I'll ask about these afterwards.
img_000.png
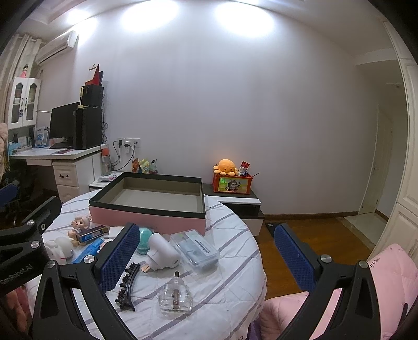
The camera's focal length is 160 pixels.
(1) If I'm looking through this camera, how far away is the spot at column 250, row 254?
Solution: 29 centimeters
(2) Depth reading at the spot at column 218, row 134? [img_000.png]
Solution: 144 centimeters
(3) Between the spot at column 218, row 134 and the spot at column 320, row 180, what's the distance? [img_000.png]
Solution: 141 centimeters
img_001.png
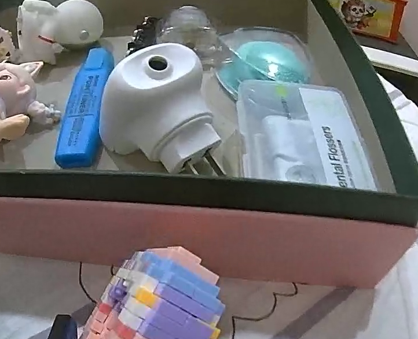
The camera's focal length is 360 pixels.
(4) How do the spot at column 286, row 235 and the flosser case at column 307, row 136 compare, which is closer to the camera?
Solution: The spot at column 286, row 235
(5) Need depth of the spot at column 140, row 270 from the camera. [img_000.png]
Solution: 23 centimeters
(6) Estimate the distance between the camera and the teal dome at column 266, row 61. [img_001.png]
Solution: 20 centimeters
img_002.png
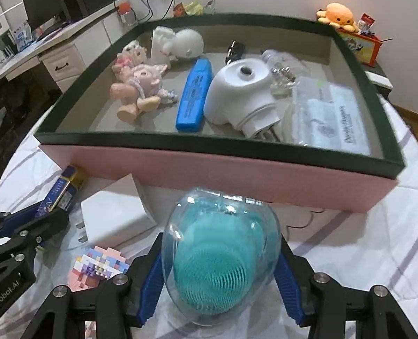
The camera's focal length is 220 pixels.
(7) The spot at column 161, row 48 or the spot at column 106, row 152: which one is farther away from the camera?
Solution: The spot at column 161, row 48
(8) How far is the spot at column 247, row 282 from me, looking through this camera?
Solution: 8 centimeters
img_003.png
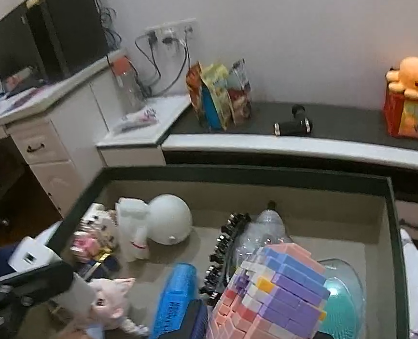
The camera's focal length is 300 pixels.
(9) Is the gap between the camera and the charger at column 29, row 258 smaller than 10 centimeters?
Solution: No
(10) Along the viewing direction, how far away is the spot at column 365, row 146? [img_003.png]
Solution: 86 centimeters
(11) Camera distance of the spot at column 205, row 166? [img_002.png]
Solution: 12 centimeters
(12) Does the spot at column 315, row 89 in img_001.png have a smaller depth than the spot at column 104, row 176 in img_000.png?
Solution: Yes
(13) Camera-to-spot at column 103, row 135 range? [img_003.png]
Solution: 121 centimeters
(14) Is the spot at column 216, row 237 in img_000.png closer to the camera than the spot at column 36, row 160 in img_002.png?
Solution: No
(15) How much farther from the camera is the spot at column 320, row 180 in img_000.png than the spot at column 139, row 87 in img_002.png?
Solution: 148 centimeters
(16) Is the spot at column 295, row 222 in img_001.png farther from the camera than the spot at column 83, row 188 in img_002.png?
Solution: No
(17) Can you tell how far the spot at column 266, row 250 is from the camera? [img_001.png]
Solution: 12 centimeters
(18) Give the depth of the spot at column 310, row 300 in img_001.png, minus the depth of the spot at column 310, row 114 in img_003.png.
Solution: -93 centimeters
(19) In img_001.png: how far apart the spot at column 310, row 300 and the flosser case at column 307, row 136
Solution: 7 centimeters
